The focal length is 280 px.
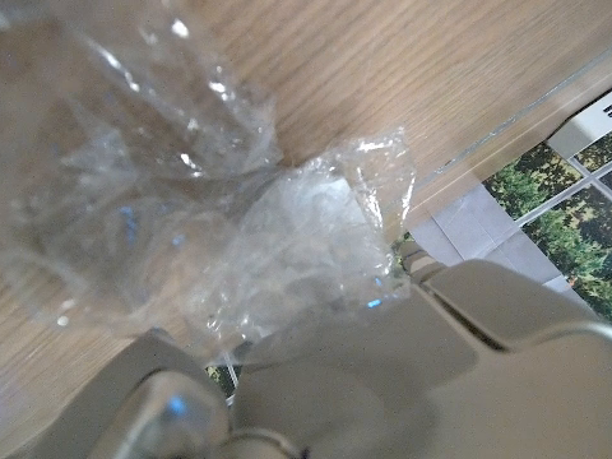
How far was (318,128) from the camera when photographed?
0.12m

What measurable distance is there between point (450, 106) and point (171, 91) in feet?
0.53

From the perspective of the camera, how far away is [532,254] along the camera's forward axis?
483 mm

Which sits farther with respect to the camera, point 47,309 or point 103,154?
point 47,309

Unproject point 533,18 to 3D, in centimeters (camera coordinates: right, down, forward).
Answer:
(10.8, -9.2, 14.1)

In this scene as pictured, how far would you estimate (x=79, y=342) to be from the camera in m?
0.16

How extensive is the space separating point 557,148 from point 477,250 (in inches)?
7.85

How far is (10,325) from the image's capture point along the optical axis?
113 mm

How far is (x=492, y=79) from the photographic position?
0.17 metres

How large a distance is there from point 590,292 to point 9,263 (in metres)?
0.65

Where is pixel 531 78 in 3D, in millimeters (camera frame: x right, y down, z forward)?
(160, -99, 211)

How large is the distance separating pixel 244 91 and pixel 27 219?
0.07m

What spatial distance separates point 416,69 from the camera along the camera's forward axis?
0.12 meters

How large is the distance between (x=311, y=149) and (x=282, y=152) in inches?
0.78

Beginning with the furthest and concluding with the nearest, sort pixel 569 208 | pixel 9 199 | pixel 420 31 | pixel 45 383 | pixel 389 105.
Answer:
pixel 569 208, pixel 45 383, pixel 389 105, pixel 420 31, pixel 9 199

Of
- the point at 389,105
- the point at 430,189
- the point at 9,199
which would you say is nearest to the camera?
the point at 9,199

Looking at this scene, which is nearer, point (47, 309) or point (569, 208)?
point (47, 309)

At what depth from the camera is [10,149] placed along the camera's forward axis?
0.06m

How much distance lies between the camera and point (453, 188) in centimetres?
40.9

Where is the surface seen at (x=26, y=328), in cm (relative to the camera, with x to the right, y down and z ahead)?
(-12.5, 4.1, 12.1)

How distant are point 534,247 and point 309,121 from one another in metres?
0.54

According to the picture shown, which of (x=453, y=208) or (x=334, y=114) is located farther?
(x=453, y=208)

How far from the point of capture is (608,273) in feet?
1.47
